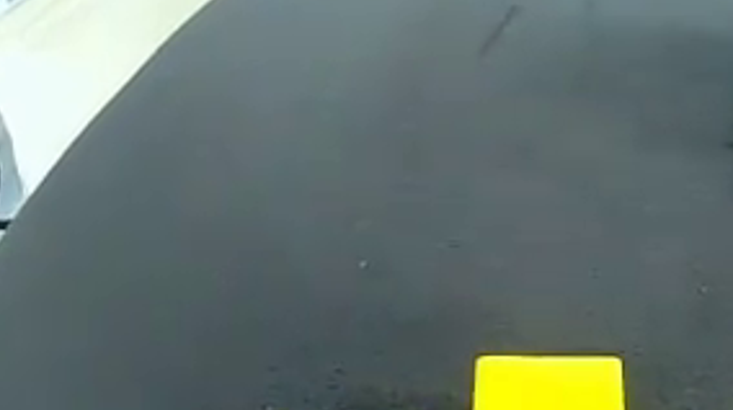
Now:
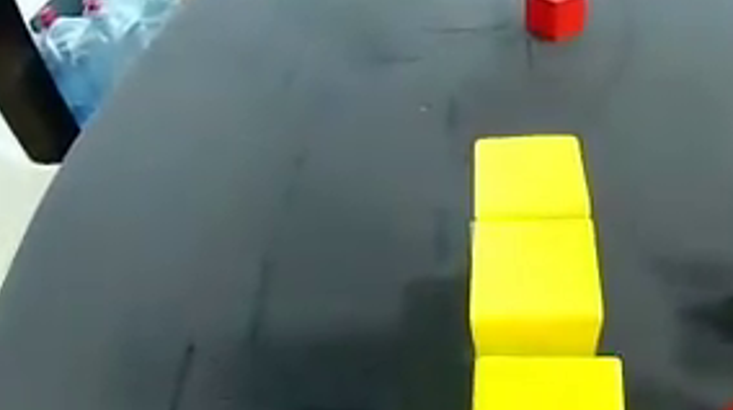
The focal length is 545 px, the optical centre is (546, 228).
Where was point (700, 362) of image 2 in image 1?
out of view
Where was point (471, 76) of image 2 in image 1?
out of view
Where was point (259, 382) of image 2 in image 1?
[594, 37]
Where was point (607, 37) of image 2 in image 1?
out of view
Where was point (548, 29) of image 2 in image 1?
out of view
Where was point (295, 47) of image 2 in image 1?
out of view
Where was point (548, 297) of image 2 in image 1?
out of view
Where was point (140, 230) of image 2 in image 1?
out of view
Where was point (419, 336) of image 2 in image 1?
out of view
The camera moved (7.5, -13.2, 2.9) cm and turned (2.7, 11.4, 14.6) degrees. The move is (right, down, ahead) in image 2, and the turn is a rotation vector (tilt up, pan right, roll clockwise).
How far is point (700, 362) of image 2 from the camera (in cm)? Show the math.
Same point in image 1: out of view, so can't triangulate
Estimated depth ≈ 21.1 cm
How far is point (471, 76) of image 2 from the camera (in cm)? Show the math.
Same point in image 1: out of view, so can't triangulate
Estimated depth ≈ 32.7 cm
